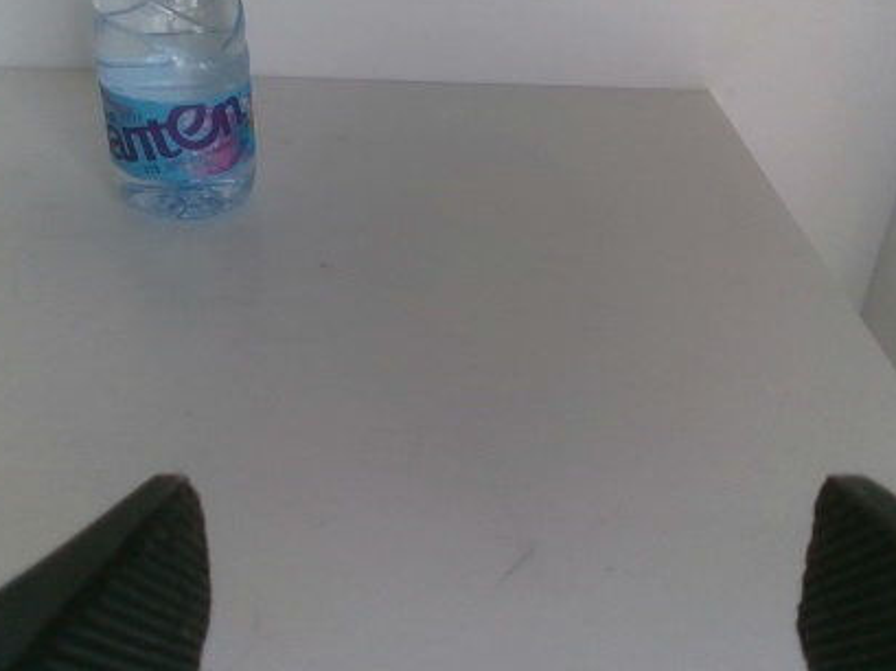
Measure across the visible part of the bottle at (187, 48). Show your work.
Physical span ≈ 6.6 cm
Edge pixels: (95, 55), (245, 44)
Span in pixels = √((245 − 95)² + (55 − 44)²) = 150 px
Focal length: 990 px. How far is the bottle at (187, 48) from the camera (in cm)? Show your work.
Depth = focal length × physical span / span in pixels = 990 × 6.6 / 150 = 43.6 cm
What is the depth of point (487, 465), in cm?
33.8
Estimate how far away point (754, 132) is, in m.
0.68
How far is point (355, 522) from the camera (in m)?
0.31
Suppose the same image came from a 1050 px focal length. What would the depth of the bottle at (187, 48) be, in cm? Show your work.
Depth = focal length × physical span / span in pixels = 1050 × 6.6 / 150 = 46.2 cm
